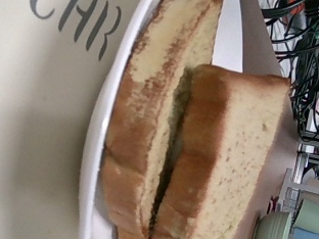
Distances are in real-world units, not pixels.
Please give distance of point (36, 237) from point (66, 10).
around 3.8 inches
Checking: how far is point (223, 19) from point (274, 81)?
around 2.1 inches
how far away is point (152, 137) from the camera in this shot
around 5.4 inches
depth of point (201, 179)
around 6.9 inches
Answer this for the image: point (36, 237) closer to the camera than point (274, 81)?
yes
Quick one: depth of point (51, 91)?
around 6.3 inches
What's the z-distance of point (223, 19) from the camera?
around 9.4 inches
